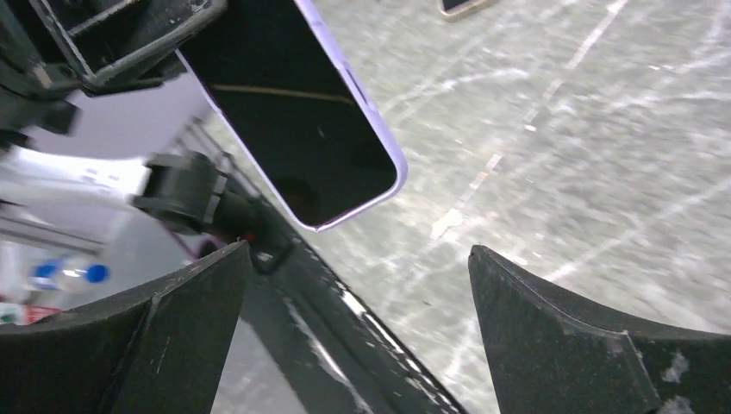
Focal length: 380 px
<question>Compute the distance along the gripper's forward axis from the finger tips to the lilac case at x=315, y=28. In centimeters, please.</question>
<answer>8.2</answer>
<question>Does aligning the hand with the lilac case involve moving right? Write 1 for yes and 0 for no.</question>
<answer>0</answer>
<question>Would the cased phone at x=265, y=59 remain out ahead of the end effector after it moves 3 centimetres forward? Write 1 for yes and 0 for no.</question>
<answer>1</answer>
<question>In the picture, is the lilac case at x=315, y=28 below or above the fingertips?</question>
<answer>above</answer>
